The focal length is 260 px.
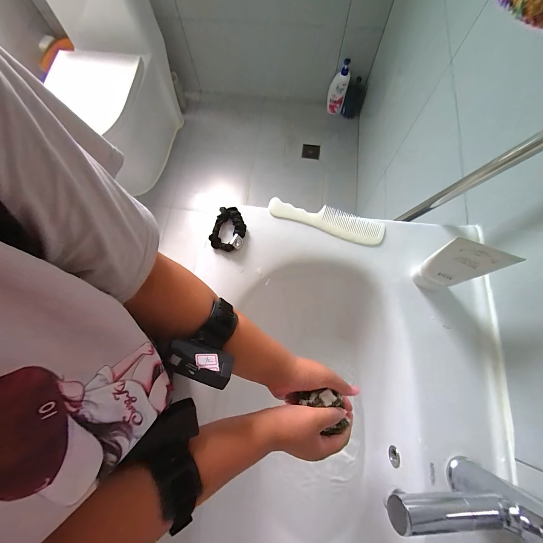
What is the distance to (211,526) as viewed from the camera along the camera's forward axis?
538 millimetres

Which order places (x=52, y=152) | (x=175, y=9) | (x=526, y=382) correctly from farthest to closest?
(x=175, y=9) → (x=526, y=382) → (x=52, y=152)

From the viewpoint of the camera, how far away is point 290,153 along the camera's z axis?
1.689m

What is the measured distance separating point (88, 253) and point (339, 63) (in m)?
1.749

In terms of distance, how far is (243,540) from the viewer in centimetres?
51.7

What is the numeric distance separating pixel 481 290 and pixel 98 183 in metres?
0.505

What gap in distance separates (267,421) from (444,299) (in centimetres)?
34.1

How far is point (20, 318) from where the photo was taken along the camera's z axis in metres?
0.135

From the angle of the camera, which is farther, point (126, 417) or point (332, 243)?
point (332, 243)

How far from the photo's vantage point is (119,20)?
3.882ft

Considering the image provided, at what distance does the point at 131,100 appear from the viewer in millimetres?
1481

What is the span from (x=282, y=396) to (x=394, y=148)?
1.401 m

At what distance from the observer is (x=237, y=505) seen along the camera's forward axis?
21.65 inches

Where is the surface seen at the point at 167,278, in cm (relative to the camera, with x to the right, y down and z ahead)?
(-11.6, 0.8, 29.2)

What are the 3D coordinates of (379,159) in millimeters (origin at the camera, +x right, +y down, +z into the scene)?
(580, -604, 1412)

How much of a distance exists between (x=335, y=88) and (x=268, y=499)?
180.2 centimetres

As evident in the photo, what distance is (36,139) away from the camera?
0.485 ft

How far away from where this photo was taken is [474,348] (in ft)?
1.345

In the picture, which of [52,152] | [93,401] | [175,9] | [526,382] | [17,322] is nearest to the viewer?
[17,322]

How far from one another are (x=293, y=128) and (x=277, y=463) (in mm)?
1653

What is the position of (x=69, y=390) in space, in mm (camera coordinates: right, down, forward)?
(-130, 77, 169)

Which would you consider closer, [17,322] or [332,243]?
[17,322]
